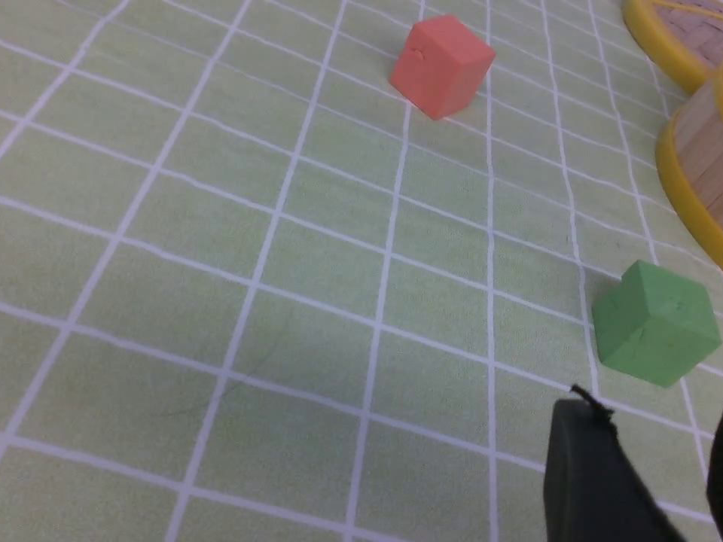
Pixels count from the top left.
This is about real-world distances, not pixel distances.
line length the spot at pixel (x=504, y=485) to the spot at pixel (x=636, y=501) - 0.155 metres.
the spot at pixel (x=25, y=195) depth value - 0.237 metres.
Euclidean distance the spot at pixel (x=62, y=126) to the spot at pixel (x=541, y=126) - 0.265 metres.
